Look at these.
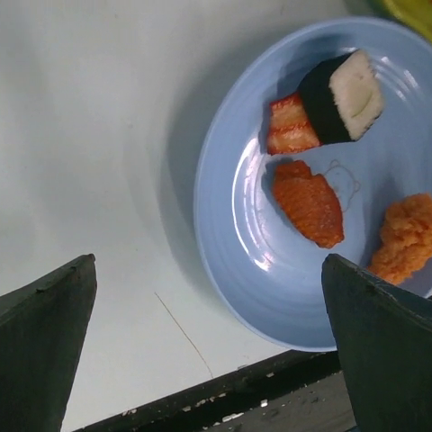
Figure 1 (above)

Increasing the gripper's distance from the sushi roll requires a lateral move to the left.
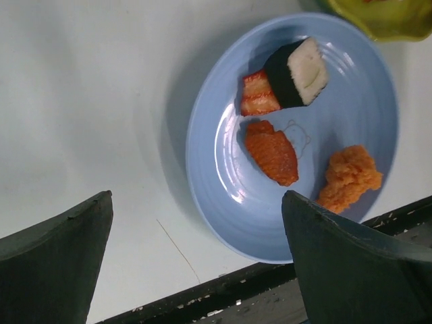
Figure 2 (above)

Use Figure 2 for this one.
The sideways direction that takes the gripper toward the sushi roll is right.
